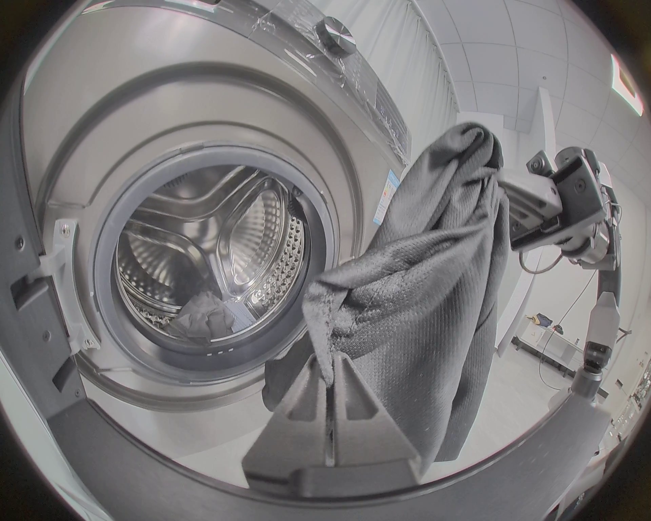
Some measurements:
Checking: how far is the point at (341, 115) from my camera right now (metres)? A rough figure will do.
0.19m.
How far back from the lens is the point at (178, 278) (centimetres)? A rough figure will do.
38cm.
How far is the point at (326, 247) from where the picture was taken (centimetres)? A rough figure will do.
28cm.
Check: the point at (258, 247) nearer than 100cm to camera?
Yes.
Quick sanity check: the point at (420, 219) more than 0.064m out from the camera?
Yes.
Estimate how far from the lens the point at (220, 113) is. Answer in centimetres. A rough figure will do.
11cm.
